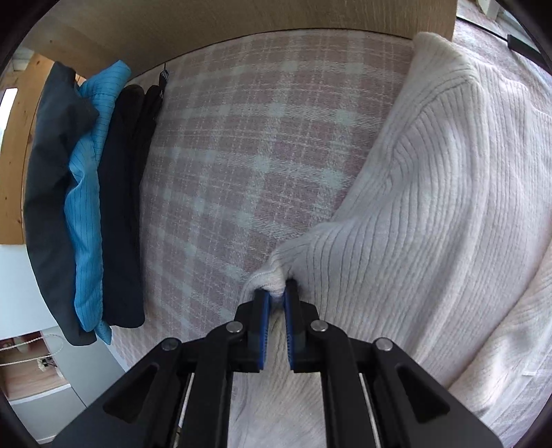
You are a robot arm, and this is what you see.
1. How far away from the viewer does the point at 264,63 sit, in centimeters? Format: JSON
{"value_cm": 11.3}
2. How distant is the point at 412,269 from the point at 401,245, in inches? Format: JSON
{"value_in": 0.6}
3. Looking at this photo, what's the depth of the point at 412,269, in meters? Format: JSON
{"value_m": 0.087}
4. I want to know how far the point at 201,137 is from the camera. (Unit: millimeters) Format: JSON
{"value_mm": 137}
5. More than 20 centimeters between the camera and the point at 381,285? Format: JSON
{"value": false}
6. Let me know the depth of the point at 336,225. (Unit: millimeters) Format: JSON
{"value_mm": 102}
